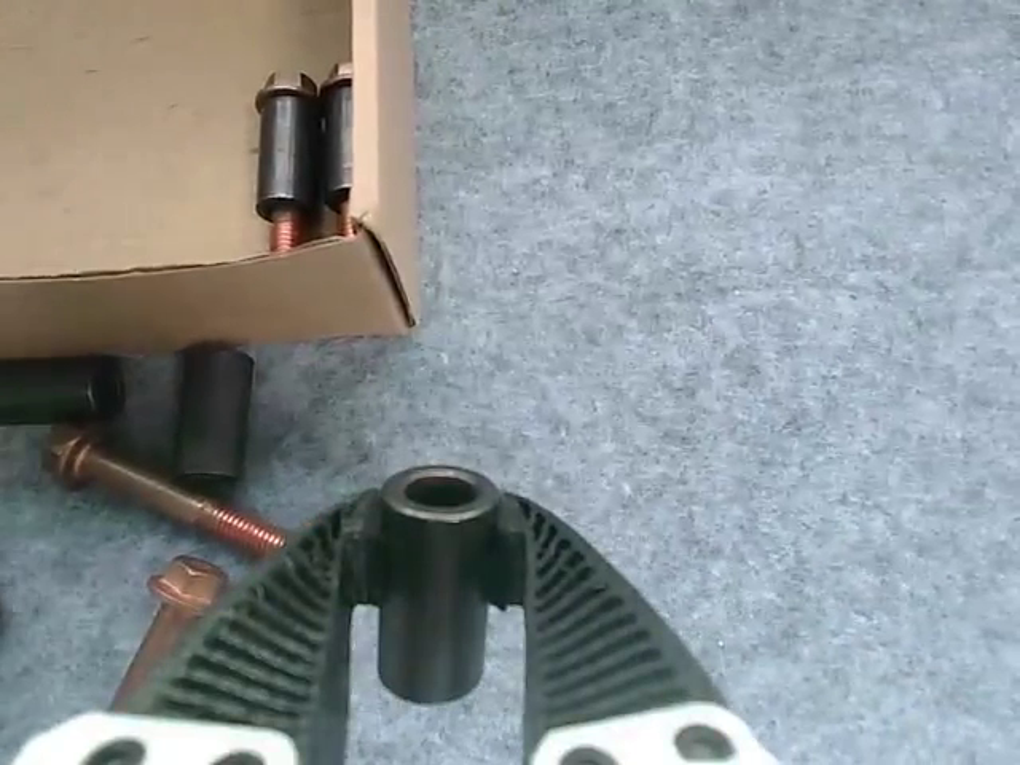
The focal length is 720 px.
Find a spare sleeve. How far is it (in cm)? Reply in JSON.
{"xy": [212, 418], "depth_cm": 19.1}
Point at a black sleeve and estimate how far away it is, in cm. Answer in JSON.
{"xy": [429, 630], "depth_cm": 11.7}
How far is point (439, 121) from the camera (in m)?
0.231
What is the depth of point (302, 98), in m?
0.207
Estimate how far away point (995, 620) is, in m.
0.184
